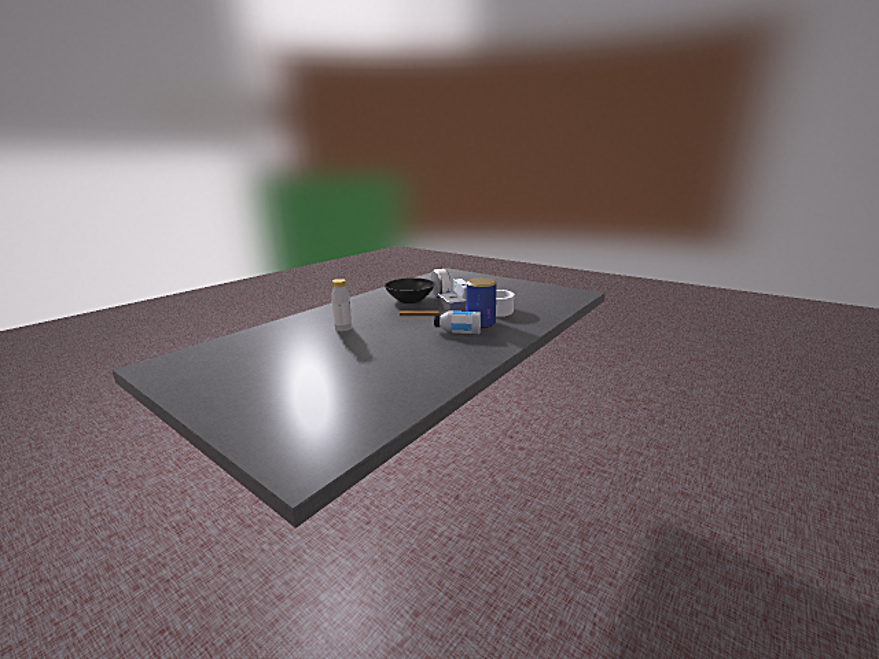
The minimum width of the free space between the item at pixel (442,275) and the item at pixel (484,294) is 17.7 cm.
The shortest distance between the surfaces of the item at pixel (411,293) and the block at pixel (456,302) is 3.0 cm.
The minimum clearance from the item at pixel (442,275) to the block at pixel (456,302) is 3.3 cm.
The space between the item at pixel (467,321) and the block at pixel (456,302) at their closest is 10.3 cm.
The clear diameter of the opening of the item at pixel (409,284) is 14.0 cm.
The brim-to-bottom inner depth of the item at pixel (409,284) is 4.1 cm.
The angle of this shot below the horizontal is 21 degrees.
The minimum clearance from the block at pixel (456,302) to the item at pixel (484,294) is 6.0 cm.
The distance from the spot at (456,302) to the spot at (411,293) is 13.6 cm.
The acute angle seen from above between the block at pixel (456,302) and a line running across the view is 70 degrees.
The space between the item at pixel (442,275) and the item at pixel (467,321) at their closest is 22.2 cm.
